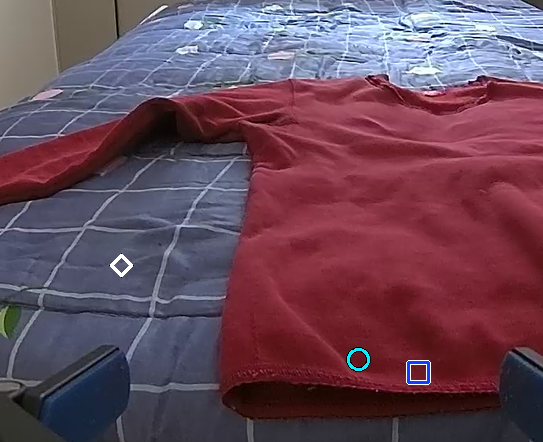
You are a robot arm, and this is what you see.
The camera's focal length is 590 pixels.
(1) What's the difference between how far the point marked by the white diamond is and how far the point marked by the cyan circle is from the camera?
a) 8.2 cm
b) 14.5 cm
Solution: a)
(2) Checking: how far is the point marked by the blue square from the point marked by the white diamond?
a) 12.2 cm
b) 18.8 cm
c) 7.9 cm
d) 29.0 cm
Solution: b)
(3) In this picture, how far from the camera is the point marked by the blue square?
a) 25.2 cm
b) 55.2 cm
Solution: a)
